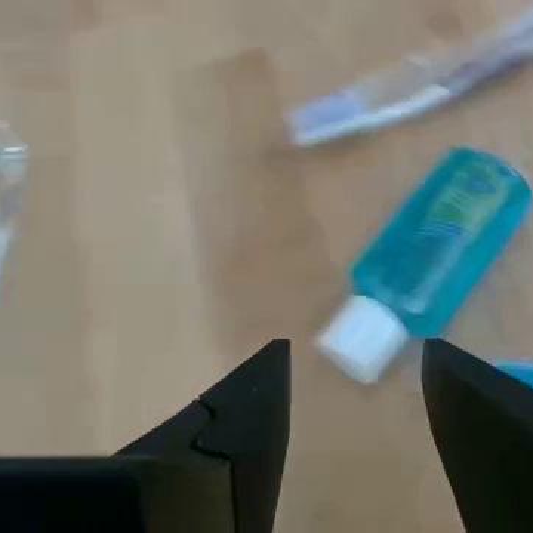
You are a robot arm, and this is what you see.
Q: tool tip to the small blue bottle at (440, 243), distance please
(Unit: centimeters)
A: 6.3
